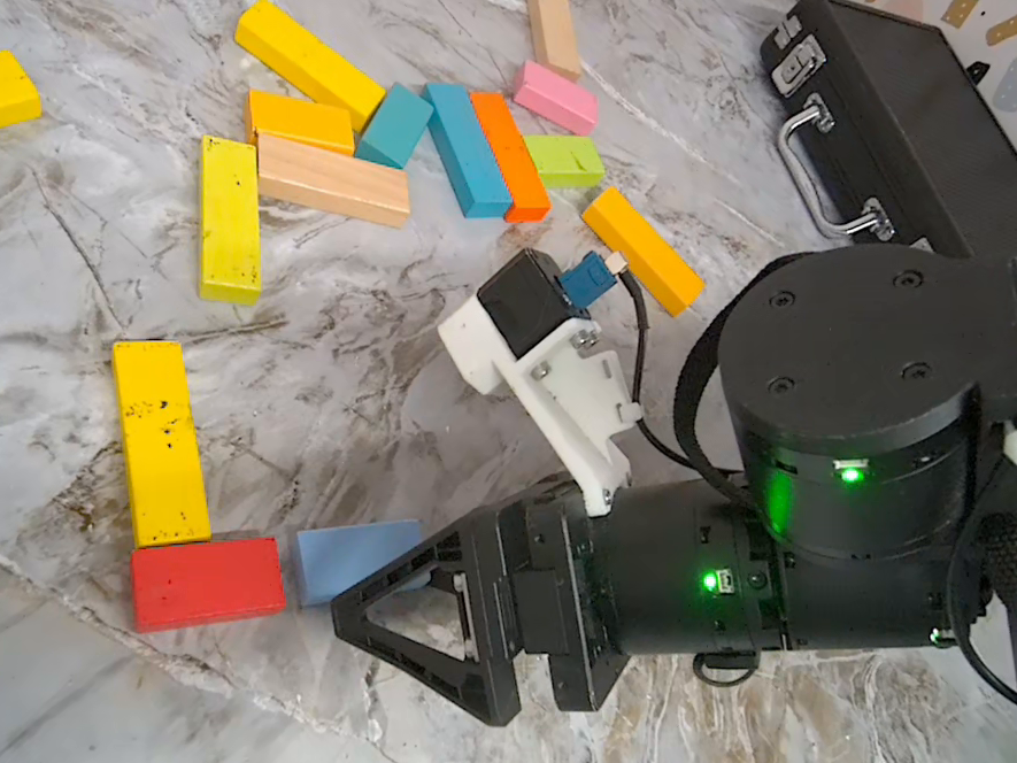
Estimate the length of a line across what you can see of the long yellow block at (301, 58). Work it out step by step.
Actual size ≈ 9.2 cm
Opposite edges: (244, 14), (372, 114)
Size in the image = √((372 − 244)² + (114 − 14)²) = 162 px
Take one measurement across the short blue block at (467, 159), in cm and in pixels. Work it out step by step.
Actual size ≈ 9.2 cm
Opposite edges: (436, 83), (492, 217)
Size in the image = √((492 − 436)² + (217 − 83)²) = 145 px
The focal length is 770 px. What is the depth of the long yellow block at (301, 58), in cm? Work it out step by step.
Distance = focal length × actual size / size in the image = 770 × 9.2 / 162 = 43.7 cm
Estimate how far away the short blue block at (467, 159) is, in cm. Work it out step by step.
Distance = focal length × actual size / size in the image = 770 × 9.2 / 145 = 48.9 cm
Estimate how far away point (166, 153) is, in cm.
41.0
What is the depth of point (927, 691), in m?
0.475
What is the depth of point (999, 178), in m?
0.657
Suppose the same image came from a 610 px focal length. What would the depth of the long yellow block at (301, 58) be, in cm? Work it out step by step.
Distance = focal length × actual size / size in the image = 610 × 9.2 / 162 = 34.6 cm
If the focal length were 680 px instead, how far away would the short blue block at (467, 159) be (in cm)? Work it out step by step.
Distance = focal length × actual size / size in the image = 680 × 9.2 / 145 = 43.1 cm
